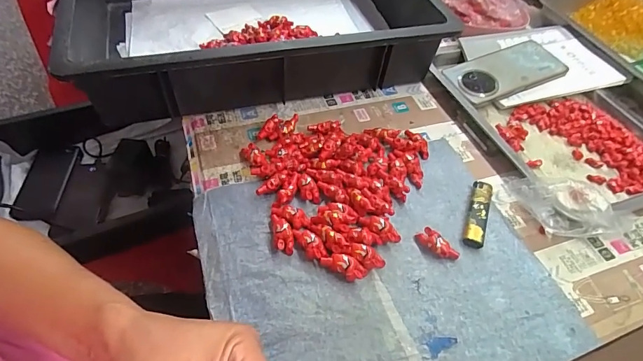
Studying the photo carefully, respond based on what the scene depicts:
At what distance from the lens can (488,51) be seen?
1.877 ft

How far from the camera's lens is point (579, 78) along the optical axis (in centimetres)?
53.8

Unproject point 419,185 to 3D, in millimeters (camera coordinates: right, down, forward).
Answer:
(107, 6, 425)

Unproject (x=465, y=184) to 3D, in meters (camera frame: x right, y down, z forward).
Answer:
(0.159, 0.004, 0.432)

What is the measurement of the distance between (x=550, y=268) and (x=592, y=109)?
26.1cm

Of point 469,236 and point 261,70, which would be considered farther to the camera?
point 261,70

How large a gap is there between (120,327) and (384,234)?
0.753ft

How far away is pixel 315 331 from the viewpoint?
12.66 inches

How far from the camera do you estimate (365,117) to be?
1.619 ft

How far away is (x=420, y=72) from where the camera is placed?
51.7 cm

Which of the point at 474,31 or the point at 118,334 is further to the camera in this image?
the point at 474,31

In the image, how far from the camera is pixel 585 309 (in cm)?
35.2

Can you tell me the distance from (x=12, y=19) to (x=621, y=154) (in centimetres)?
240.2

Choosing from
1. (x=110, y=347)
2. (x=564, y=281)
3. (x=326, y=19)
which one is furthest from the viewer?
(x=326, y=19)

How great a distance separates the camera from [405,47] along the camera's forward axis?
0.456 metres

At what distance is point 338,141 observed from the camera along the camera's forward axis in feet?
1.406

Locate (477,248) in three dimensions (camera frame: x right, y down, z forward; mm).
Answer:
(152, 66, 381)

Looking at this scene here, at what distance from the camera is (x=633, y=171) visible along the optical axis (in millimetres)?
449

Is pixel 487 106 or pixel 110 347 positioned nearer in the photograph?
pixel 110 347

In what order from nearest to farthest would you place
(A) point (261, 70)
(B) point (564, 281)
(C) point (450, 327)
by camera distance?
(C) point (450, 327) → (B) point (564, 281) → (A) point (261, 70)

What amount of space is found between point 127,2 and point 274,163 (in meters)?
0.409

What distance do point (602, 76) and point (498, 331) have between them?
1.373 feet

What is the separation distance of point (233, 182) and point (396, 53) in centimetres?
24.2
